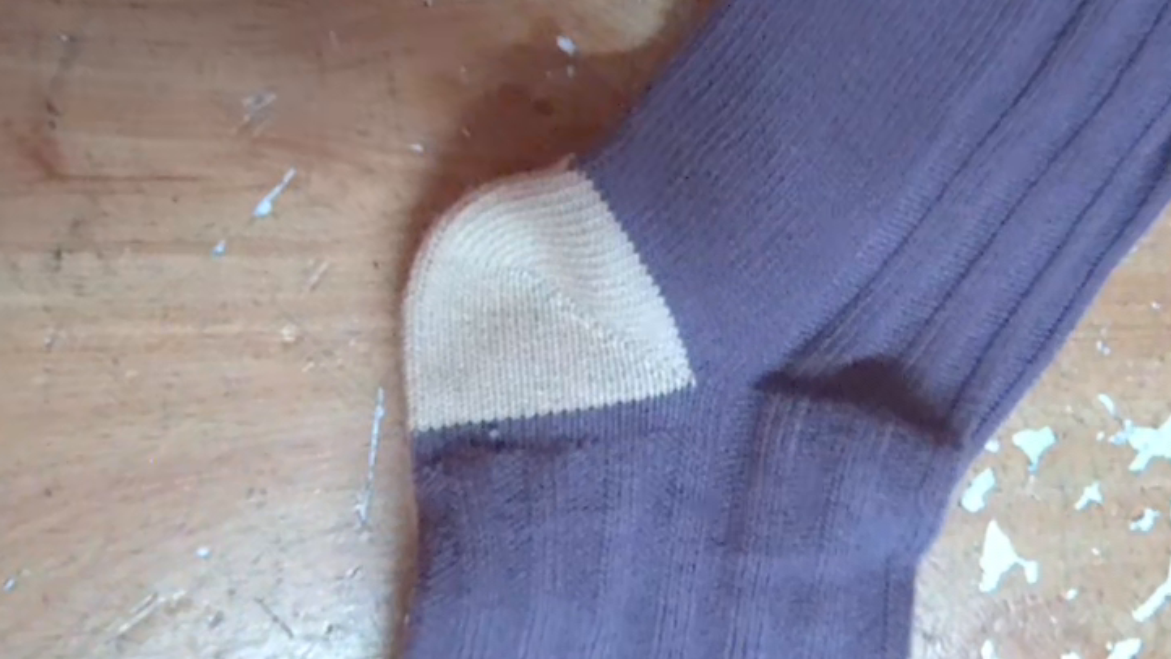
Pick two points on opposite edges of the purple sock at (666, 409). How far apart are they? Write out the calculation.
Real size ≈ 9.7 cm
Edges: (405, 301), (938, 523)
Apparent size = √((938 - 405)² + (523 - 301)²) = 577 px
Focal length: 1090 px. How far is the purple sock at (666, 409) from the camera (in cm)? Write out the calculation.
Depth = focal length × real size / apparent size = 1090 × 9.7 / 577 = 18.3 cm
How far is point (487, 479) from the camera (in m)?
0.18
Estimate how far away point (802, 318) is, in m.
0.20
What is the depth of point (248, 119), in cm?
17.1
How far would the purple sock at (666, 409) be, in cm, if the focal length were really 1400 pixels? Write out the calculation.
Depth = focal length × real size / apparent size = 1400 × 9.7 / 577 = 23.5 cm
